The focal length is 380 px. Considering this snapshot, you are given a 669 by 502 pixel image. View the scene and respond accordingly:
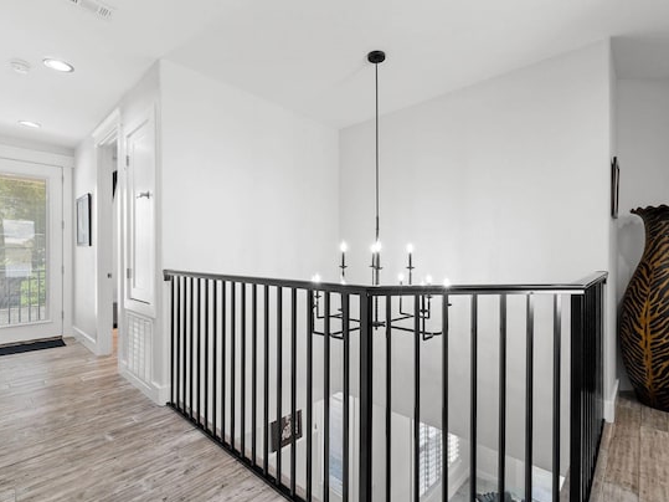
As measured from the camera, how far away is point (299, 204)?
3.78 m

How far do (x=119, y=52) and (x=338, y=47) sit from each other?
4.97ft

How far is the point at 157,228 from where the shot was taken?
2812mm

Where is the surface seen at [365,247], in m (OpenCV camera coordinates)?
(0.33, -0.03, 3.94)

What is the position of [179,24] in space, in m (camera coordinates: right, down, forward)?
(-0.94, -1.39, 2.37)

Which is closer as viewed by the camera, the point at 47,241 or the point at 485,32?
the point at 485,32

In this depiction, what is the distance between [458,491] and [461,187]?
3270 mm

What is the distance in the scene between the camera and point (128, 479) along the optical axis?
191 cm

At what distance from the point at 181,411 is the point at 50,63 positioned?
105 inches

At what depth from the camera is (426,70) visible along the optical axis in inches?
112

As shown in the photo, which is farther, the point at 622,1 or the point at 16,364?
the point at 16,364

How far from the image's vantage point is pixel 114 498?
1.77m

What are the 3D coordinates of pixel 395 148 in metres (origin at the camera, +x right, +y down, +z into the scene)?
(0.60, -1.00, 3.65)

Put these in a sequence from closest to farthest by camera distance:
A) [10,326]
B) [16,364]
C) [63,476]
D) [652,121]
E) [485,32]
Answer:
[63,476], [485,32], [652,121], [16,364], [10,326]

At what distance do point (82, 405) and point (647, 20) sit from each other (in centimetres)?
446

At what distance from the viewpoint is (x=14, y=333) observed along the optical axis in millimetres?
4661

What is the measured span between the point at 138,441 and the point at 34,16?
8.44 feet

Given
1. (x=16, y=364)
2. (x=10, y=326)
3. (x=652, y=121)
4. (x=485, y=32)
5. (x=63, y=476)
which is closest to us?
(x=63, y=476)

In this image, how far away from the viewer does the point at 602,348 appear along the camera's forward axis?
7.48 feet

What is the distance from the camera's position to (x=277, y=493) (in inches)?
70.9

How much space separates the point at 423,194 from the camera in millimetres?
3395

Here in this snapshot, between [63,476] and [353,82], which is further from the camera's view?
[353,82]

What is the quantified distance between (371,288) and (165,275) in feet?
6.32
